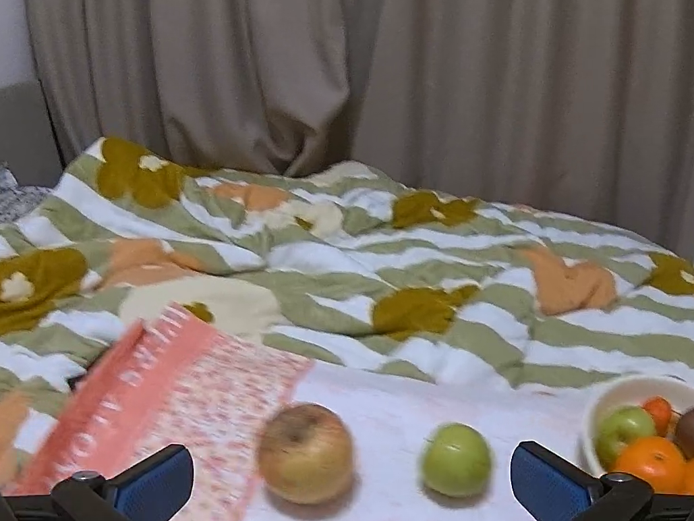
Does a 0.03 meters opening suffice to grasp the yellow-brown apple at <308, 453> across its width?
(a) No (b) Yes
(a)

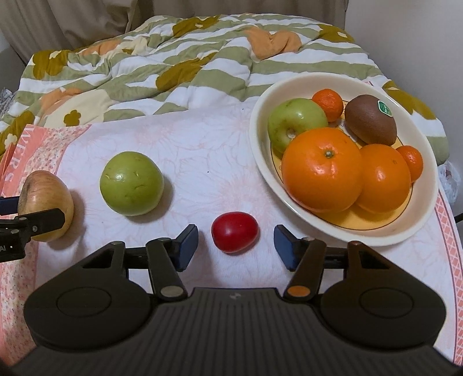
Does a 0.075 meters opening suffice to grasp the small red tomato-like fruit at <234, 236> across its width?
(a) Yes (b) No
(a)

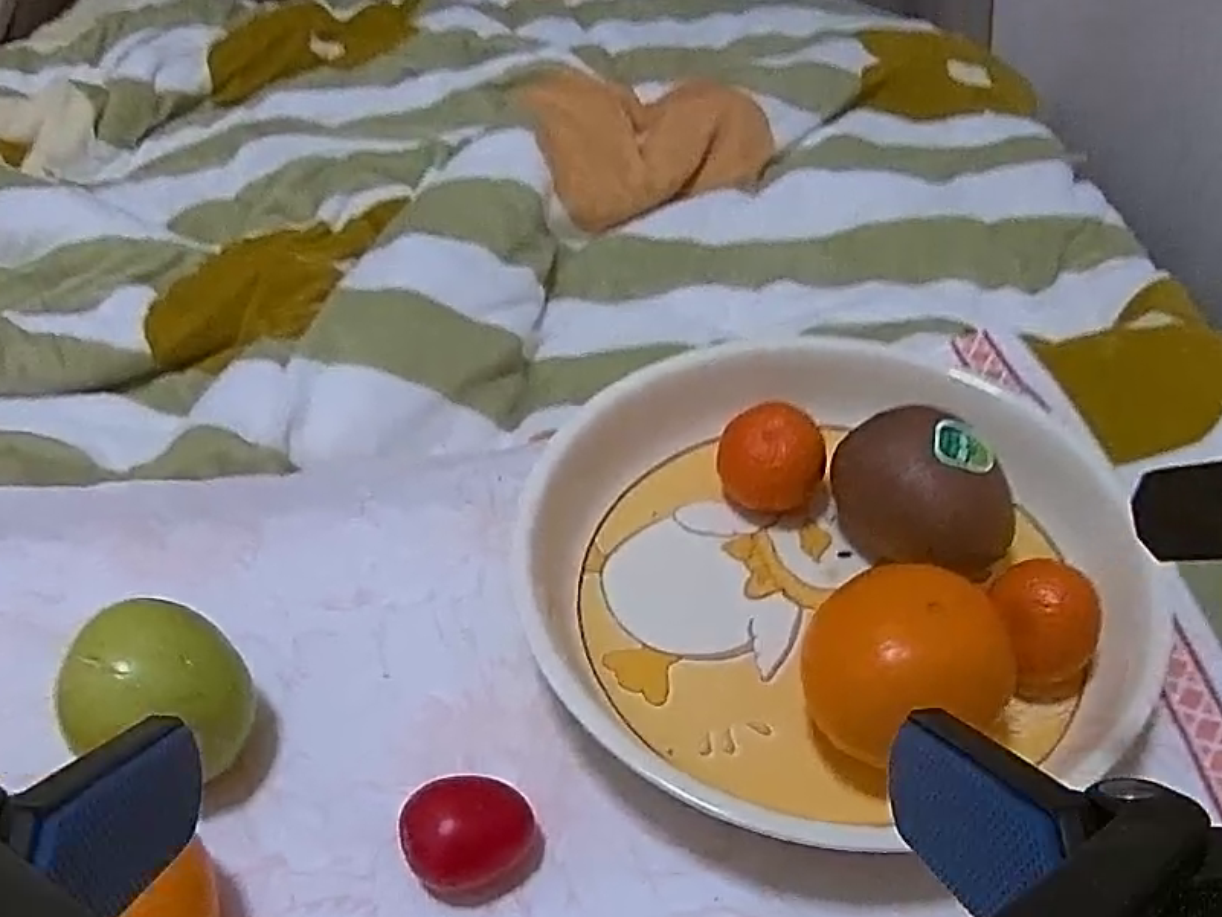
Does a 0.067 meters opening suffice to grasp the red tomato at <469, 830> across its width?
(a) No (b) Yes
(b)

